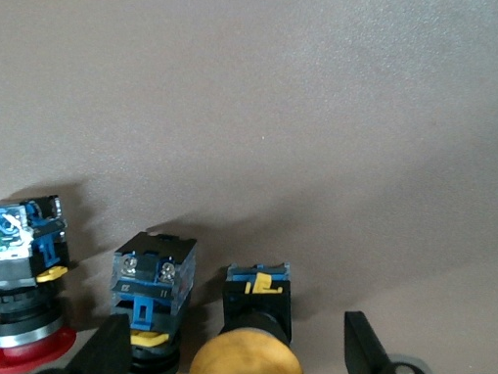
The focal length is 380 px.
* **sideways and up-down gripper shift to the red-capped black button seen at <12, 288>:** left by 10 centimetres and up by 1 centimetre
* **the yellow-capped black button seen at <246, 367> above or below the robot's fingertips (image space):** below
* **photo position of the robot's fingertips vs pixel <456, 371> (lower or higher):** higher
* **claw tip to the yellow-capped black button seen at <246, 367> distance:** 4 centimetres
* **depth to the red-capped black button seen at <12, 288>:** 17 centimetres
